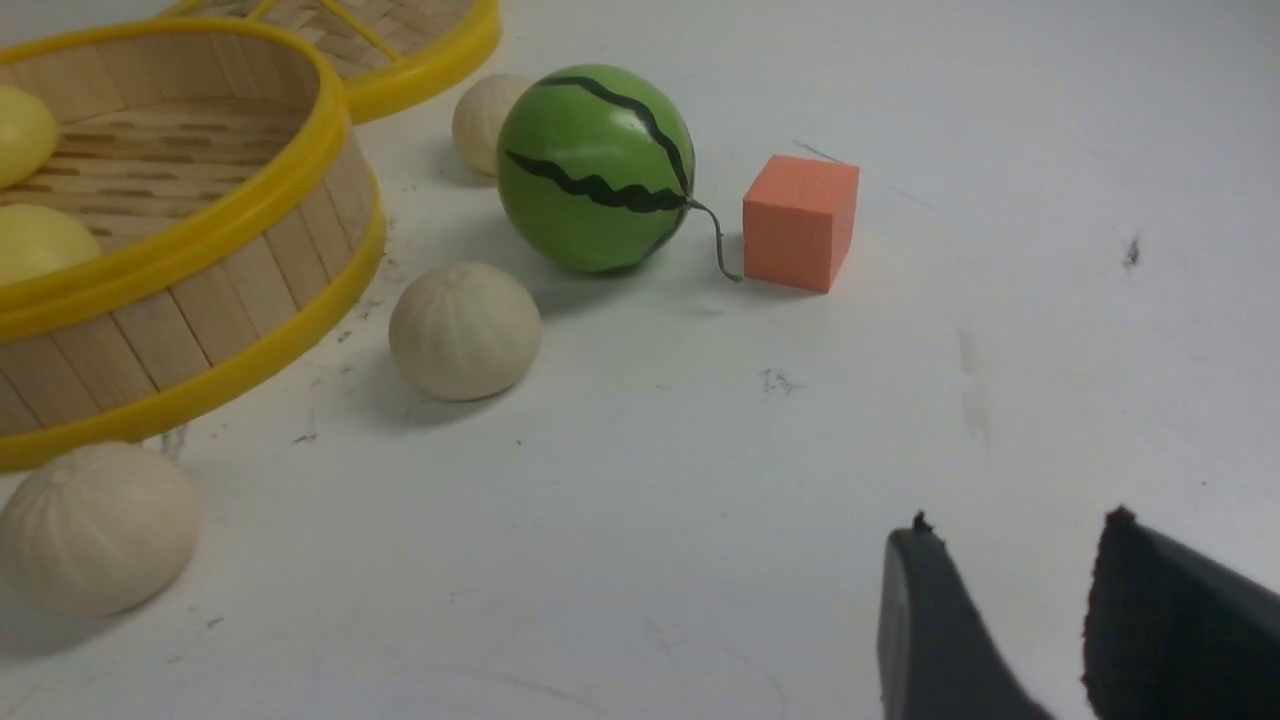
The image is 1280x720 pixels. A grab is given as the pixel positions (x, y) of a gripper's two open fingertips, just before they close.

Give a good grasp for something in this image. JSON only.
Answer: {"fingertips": [[731, 230], [874, 258]]}

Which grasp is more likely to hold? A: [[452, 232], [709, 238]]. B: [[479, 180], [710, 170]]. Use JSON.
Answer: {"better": "B", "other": "misses"}

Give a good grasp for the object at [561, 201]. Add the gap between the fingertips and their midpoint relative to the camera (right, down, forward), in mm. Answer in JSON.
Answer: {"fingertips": [[477, 172], [715, 166]], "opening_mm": 88, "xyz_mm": [-24, -76, 332]}

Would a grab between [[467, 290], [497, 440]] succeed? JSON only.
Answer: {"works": true}

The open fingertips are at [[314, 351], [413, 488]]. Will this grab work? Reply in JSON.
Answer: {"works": false, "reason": "misses"}

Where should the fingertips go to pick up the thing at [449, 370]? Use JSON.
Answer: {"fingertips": [[363, 388], [581, 334]]}

